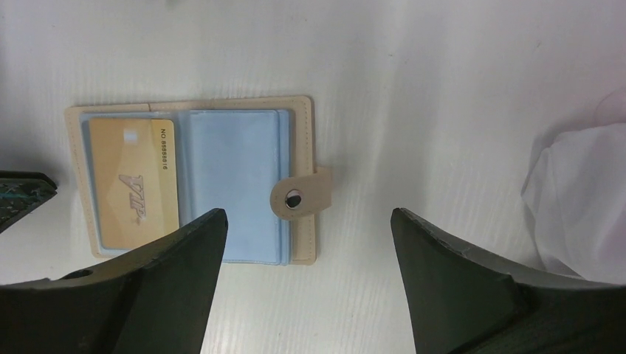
If you push the yellow card near <133, 150> sideways from its right side, as seen from the camera, does it move toward the gripper or away from the gripper?
(1) away from the gripper
(2) toward the gripper
Answer:
1
Suppose a robot must pull the yellow card near <133, 150>, not push it, so it ends up further off-centre in the image. Which side of the yellow card near <133, 150> should the gripper hold, left or right?
(1) left
(2) right
Answer:
1
